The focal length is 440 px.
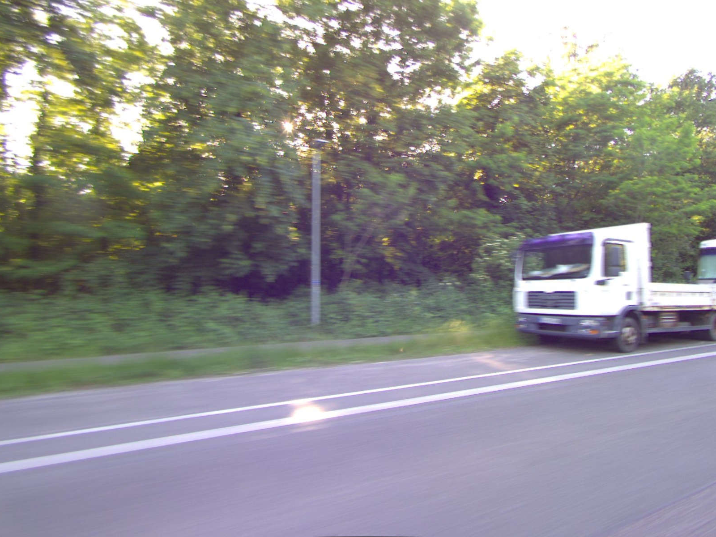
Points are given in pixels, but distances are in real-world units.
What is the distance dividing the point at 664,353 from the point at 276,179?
1081 centimetres

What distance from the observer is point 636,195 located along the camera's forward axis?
19.4m

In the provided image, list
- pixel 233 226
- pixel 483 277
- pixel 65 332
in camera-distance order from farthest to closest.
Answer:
pixel 483 277 > pixel 233 226 > pixel 65 332

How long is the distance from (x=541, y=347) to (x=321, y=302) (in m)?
6.60

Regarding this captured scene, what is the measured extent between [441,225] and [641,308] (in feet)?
36.0

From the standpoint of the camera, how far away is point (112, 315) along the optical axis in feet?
37.3

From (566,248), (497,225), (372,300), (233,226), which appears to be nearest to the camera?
(566,248)

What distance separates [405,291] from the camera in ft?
53.7

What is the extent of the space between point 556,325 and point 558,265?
52.9 inches

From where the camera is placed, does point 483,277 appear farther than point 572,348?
Yes

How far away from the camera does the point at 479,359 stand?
827cm

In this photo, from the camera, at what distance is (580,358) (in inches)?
324

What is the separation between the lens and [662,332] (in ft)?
40.4

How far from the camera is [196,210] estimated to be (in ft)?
40.7

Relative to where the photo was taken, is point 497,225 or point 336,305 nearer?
point 336,305

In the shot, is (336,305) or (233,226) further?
(336,305)

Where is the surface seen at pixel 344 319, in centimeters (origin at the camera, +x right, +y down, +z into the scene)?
(-40, 147, 1327)

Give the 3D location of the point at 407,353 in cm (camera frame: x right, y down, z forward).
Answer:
(104, 168, 905)

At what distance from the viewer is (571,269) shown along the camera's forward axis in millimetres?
9647

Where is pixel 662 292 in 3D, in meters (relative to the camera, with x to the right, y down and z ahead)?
(7.12, 0.54, 10.10)

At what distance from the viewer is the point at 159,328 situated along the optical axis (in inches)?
436

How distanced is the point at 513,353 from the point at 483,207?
1168 centimetres

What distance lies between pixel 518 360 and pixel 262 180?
7.46 m
